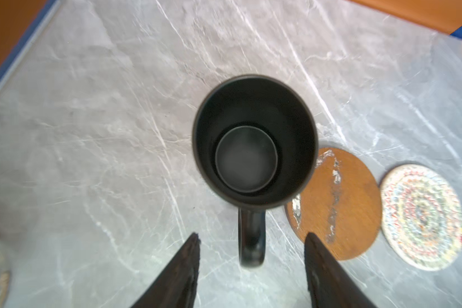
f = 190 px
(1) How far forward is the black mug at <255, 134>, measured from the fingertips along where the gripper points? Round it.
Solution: around 13 cm
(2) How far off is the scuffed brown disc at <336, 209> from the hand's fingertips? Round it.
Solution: around 14 cm
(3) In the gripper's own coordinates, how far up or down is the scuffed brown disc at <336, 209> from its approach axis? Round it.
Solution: down by 7 cm
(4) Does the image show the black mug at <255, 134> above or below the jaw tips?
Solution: above
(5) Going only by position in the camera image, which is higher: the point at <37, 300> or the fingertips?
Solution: the fingertips
